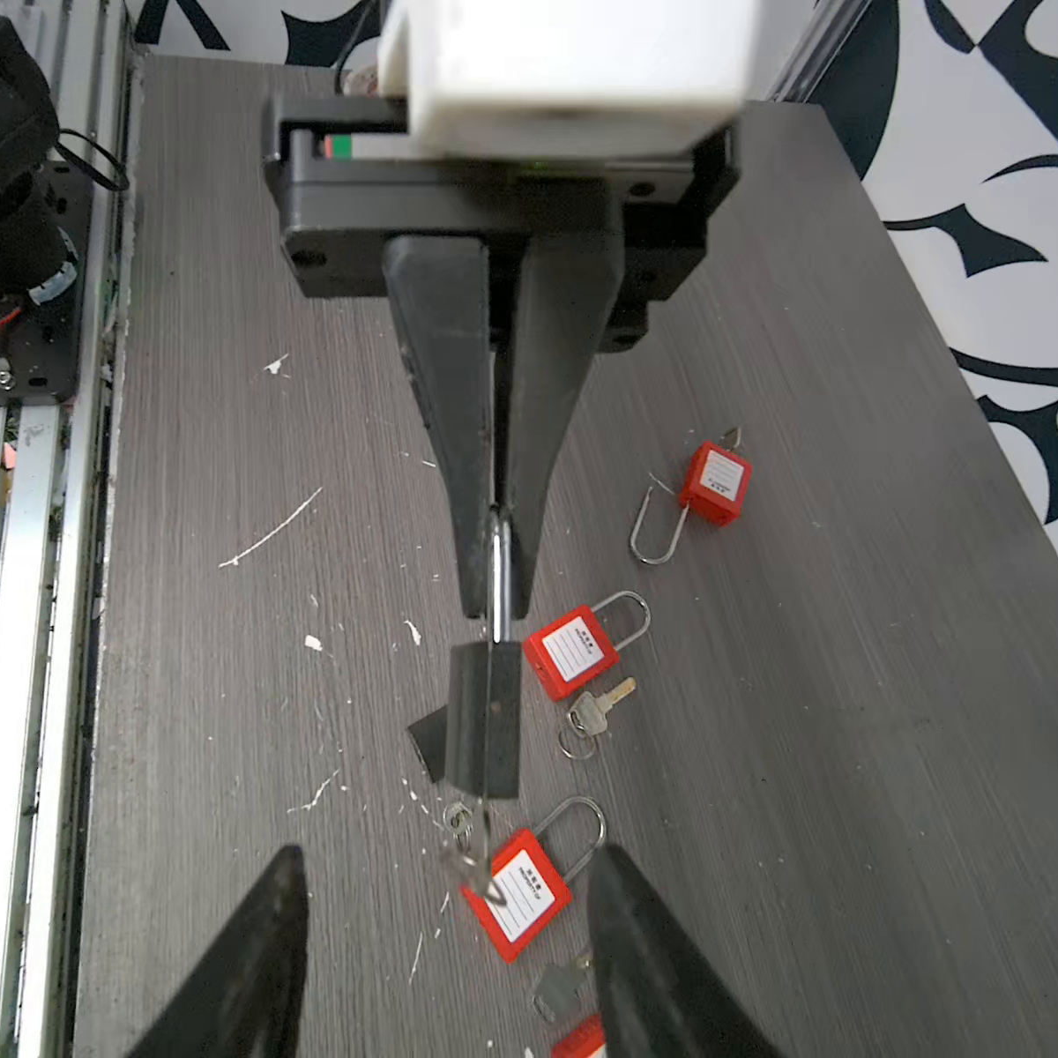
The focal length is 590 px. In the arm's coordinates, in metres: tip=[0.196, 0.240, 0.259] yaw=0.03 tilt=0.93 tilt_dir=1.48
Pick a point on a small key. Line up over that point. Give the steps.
Small key: pixel (476, 853)
Spot straight below the gripper: (370, 851)
Gap right in the picture ≈ 0.058 m
Gap up in the picture ≈ -0.002 m
Picture right, in the arm's axes = (cos(yaw), sin(yaw)) = (cos(0.03), sin(0.03)) = (1.000, 0.030)
Picture up, in the arm's axes = (-sin(yaw), cos(yaw)) = (-0.030, 1.000)
Move = gap right × picture right + gap up × picture up = 0.058 × (1.000, 0.030) + (-0.002) × (-0.030, 1.000) = (0.058, 0.000) m
New position = tip + move = (0.196, 0.240) + (0.058, 0.000) = (0.254, 0.240) m
Distance to move = √(0.058² + 0.000²) = 0.058 m
Already lined up (within 0.02 m)? 0.058 ≥ 0.02, so no
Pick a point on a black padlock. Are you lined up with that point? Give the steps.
Black padlock: pixel (485, 716)
Spot straight below the gripper: (370, 851)
Gap right in the picture ≈ 0.011 m
Gap up in the picture ≈ 0.026 m
Picture right, in the arm's axes = (cos(yaw), sin(yaw)) = (cos(0.03), sin(0.03)) = (1.000, 0.030)
Picture up, in the arm's axes = (-sin(yaw), cos(yaw)) = (-0.030, 1.000)
Move = gap right × picture right + gap up × picture up = 0.011 × (1.000, 0.030) + 0.026 × (-0.030, 1.000) = (0.010, 0.026) m
New position = tip + move = (0.196, 0.240) + (0.010, 0.026) = (0.206, 0.266) m
Distance to move = √(0.010² + 0.026²) = 0.028 m
Lined up (within 0.02 m)? 0.028 ≥ 0.02, so no
